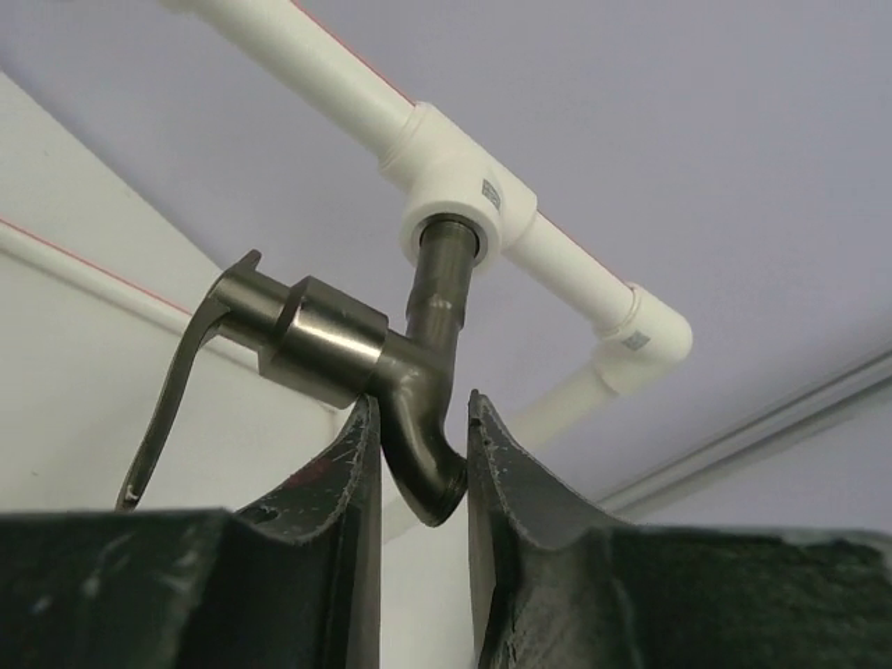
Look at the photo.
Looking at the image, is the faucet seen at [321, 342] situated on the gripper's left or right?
Left, I think.
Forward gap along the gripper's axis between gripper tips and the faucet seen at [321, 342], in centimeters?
0.7 cm more.
